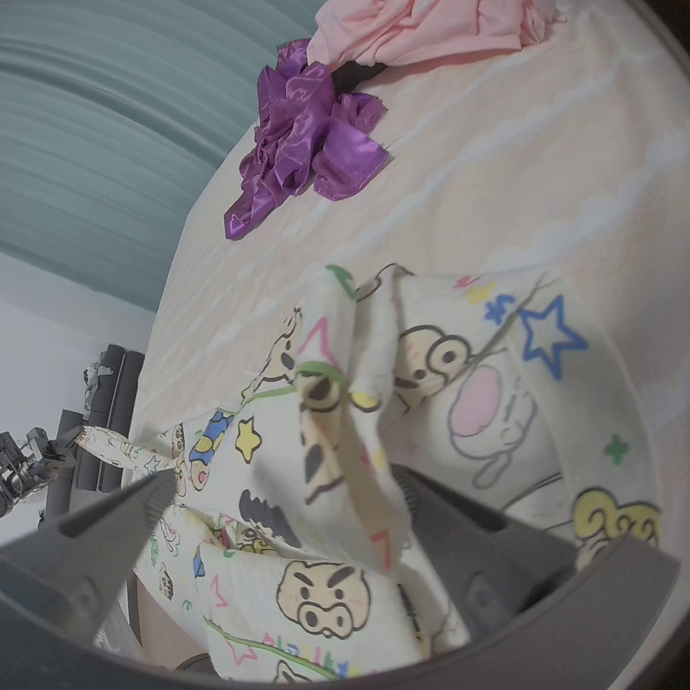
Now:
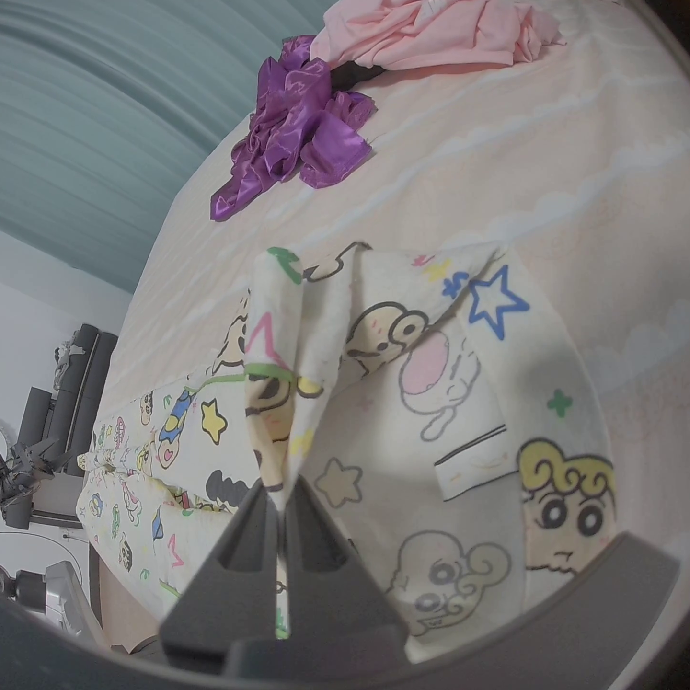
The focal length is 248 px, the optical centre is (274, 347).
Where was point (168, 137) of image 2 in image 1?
[174, 156]
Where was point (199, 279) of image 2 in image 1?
[220, 302]
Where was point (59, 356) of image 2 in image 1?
[88, 378]
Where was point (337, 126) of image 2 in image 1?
[348, 132]
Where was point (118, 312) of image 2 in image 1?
[142, 333]
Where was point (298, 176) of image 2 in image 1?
[312, 188]
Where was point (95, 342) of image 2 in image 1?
[122, 362]
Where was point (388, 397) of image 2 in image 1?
[436, 440]
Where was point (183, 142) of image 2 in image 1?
[189, 159]
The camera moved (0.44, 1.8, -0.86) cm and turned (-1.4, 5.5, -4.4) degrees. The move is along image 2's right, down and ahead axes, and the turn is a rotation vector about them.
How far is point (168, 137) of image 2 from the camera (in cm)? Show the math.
In image 1: (174, 156)
Lens distortion: too large to triangulate
Estimated depth ≈ 107.5 cm
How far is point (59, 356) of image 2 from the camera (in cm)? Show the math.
In image 1: (88, 378)
Lens distortion: too large to triangulate
Estimated depth ≈ 167.6 cm
